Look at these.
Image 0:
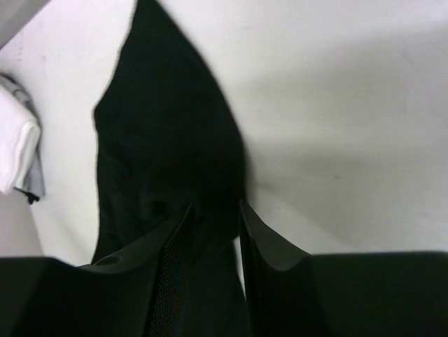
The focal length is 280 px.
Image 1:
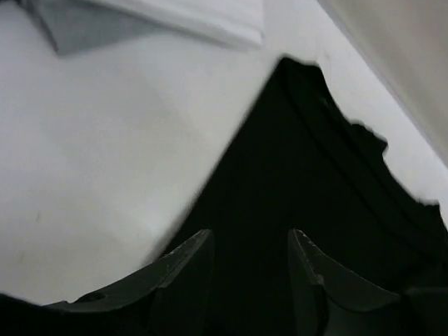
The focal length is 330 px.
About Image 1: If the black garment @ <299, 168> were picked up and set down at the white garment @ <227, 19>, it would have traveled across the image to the left.
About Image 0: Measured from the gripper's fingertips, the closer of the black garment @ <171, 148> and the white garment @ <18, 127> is the black garment.
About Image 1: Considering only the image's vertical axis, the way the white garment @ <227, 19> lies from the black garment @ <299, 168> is up.
